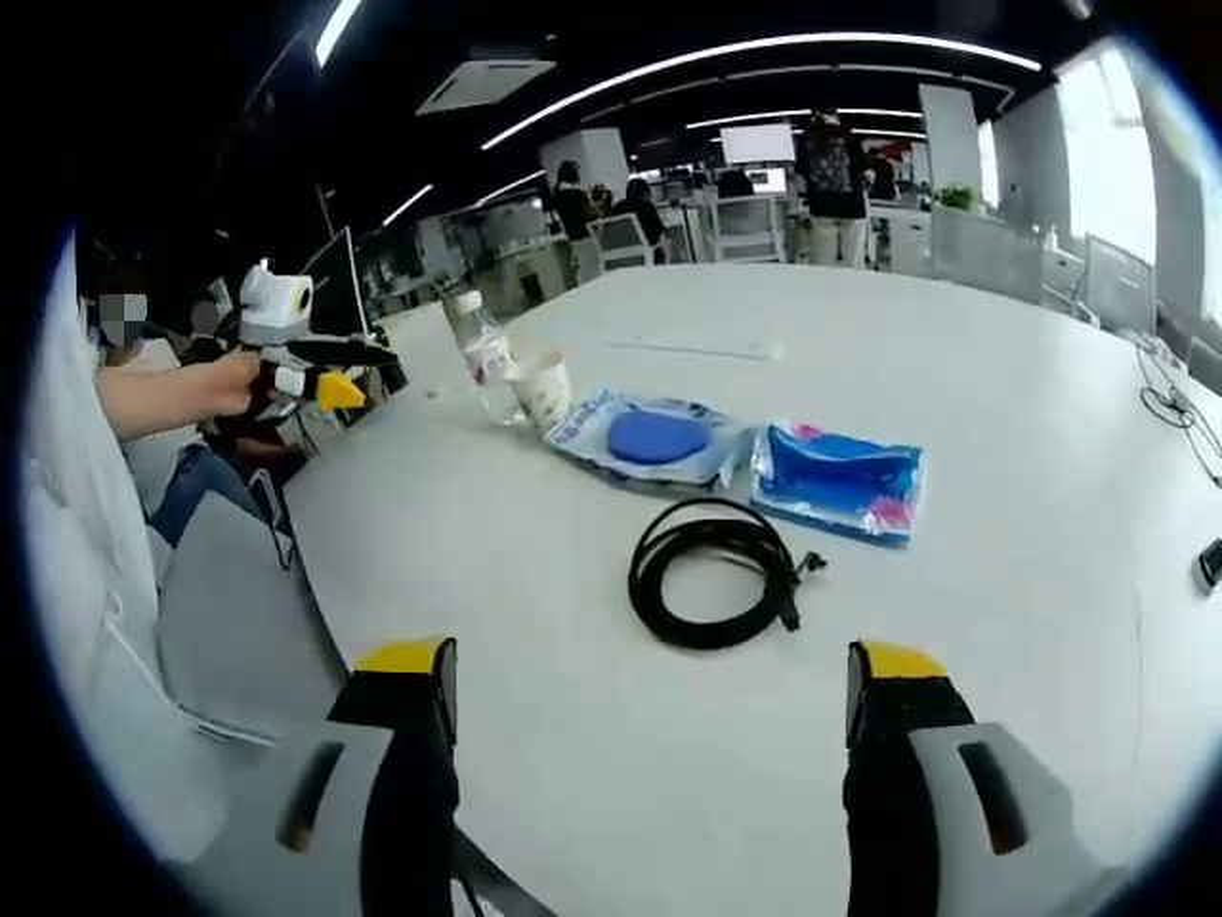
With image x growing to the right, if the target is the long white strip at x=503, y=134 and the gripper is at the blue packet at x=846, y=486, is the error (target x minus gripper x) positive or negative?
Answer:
negative
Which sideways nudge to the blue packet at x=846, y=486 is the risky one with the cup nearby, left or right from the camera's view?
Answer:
left
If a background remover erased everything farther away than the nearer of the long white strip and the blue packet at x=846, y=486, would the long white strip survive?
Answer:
no
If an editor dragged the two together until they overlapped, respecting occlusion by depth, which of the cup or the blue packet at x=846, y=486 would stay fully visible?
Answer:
the blue packet
